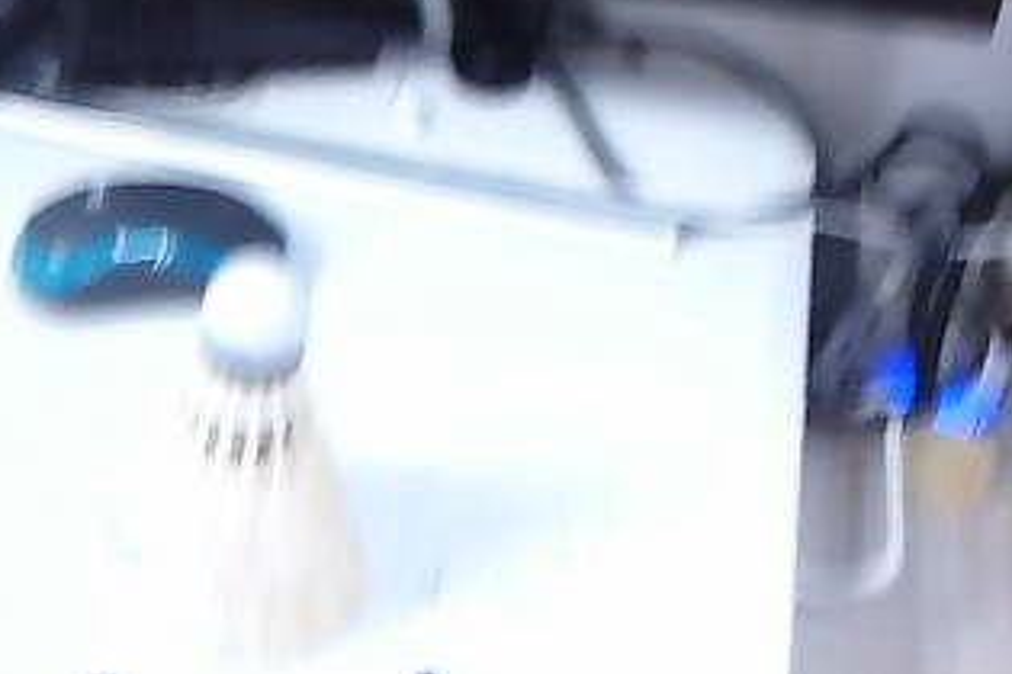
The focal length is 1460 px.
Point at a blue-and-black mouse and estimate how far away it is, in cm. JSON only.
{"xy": [101, 245], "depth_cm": 50.0}
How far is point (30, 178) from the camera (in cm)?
59.2
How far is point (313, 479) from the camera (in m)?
0.37
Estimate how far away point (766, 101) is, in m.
0.66
